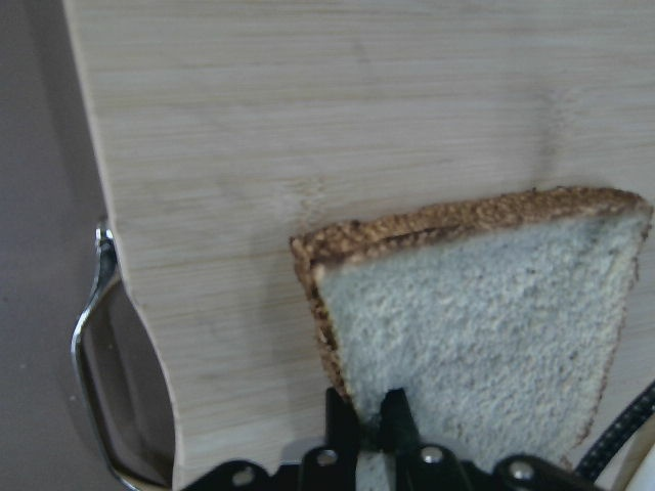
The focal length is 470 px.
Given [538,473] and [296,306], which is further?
[296,306]

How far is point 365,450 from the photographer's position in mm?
140

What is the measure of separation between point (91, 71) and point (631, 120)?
0.150 m

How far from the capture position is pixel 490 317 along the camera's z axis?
139 millimetres

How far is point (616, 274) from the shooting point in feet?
0.485

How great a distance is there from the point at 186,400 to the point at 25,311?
49 mm

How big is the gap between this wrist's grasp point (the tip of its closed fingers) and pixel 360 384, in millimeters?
34

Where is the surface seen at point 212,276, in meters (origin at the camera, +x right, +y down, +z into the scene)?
(-0.032, 0.009, 0.125)

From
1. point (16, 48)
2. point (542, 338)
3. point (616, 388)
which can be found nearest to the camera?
point (16, 48)

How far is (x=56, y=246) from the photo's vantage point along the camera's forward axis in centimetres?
11.9

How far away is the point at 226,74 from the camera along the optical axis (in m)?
0.108

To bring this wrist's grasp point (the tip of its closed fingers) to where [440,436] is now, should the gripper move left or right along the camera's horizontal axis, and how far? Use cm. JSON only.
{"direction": "right", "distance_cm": 2.3}

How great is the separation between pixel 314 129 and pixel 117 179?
0.158 ft

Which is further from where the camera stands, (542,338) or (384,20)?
(542,338)

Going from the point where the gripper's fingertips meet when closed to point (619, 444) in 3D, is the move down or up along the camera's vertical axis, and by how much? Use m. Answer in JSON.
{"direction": "down", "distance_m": 0.022}

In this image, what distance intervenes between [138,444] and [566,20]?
18.0cm

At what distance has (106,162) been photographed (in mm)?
106

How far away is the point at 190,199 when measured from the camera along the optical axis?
0.116 meters

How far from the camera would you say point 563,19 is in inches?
4.93

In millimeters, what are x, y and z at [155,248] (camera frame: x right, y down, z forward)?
(-44, 1, 117)

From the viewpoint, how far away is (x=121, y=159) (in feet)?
0.351

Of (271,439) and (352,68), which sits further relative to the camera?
(271,439)

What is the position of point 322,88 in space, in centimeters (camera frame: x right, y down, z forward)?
(-0.3, -3.8, 11.5)

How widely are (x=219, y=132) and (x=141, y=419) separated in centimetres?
9.8

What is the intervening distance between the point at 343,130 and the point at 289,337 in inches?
2.44

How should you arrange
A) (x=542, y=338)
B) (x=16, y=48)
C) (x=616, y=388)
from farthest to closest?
(x=616, y=388) > (x=542, y=338) > (x=16, y=48)

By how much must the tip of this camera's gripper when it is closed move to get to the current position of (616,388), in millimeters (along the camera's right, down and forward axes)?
(110, 2, 42)
